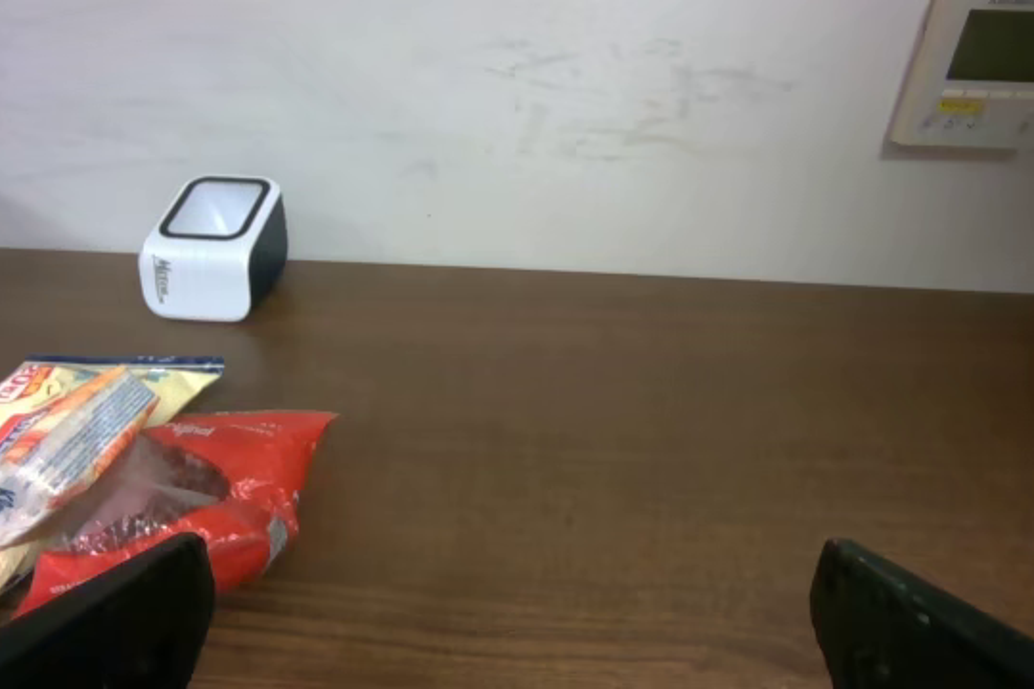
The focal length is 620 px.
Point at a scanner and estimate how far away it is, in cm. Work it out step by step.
Position in the image: (215, 244)
Endpoints: (142, 248), (288, 248)
Size in pixels = 288 - 142 = 146 px
Real size ≈ 11.9 cm
Distance = focal length × real size / size in pixels = 620 × 11.9 / 146 = 50.5 cm
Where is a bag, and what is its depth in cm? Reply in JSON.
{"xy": [18, 477], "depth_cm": 29.5}
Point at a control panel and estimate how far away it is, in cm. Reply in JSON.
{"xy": [1002, 69], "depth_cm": 54.6}
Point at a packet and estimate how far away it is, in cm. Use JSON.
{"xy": [190, 502], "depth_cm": 27.4}
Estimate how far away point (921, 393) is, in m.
0.460
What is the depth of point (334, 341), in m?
0.491
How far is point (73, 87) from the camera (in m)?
0.558
